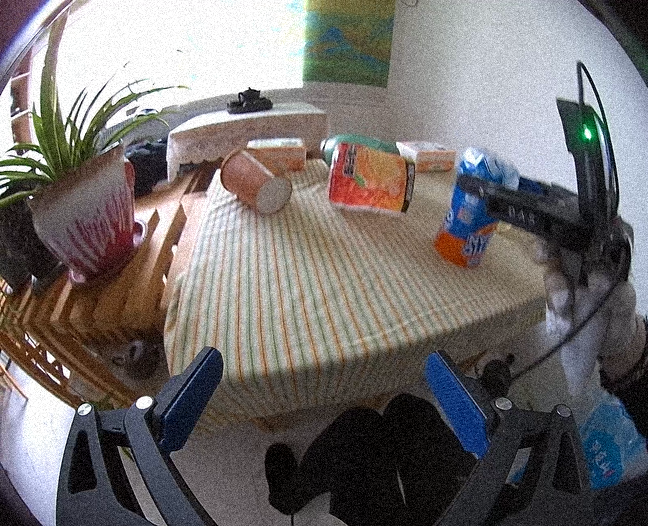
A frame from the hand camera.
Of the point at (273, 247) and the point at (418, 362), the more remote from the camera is the point at (273, 247).
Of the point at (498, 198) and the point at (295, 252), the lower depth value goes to the point at (498, 198).
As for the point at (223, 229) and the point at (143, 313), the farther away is the point at (223, 229).
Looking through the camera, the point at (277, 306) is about 8.0 inches away.
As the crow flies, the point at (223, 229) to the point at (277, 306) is 5.4 inches.
